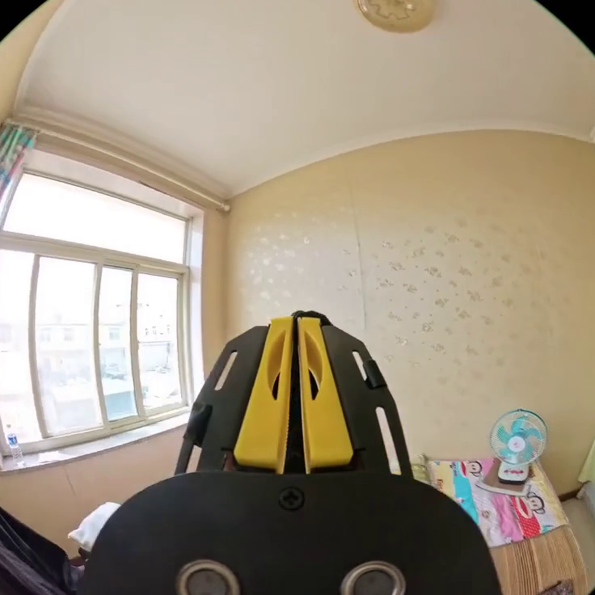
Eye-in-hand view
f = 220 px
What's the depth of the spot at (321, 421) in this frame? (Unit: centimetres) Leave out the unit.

6.4

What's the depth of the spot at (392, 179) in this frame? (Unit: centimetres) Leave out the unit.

138.5

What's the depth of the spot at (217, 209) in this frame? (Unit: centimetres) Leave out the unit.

202.8

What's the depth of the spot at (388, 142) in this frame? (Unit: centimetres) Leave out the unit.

141.4

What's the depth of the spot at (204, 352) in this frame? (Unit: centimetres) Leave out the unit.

173.0

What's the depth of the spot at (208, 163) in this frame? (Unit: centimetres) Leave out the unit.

167.6

